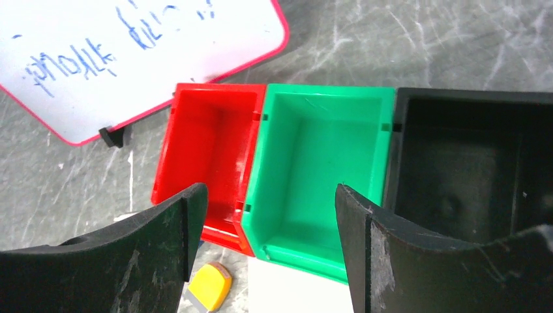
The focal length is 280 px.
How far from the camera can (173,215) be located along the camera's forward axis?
104 millimetres

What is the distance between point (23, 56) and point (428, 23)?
510 millimetres

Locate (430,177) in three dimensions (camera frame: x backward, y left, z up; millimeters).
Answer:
(-283, -150, -23)

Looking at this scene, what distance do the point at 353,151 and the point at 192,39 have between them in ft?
0.757

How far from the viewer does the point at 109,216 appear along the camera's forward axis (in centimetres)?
44.9

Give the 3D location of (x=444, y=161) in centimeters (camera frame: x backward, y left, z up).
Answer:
(-28.1, -16.3, -0.6)

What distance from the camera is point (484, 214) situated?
0.856 feet

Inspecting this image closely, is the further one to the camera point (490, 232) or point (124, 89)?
point (124, 89)

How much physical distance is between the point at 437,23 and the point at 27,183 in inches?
29.18

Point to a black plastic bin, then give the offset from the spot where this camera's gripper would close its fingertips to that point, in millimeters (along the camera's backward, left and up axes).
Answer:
(469, 163), offset (-123, -188, 10)

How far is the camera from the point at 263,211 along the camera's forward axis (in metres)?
0.287

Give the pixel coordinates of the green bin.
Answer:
[319,169]

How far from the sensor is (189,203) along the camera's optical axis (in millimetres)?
120

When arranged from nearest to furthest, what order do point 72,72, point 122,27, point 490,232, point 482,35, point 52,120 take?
point 490,232 → point 482,35 → point 122,27 → point 72,72 → point 52,120

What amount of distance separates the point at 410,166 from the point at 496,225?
90 mm

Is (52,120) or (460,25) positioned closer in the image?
(460,25)

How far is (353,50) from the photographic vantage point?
0.340 meters

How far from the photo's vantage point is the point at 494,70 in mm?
280

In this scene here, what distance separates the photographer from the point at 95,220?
0.460 metres
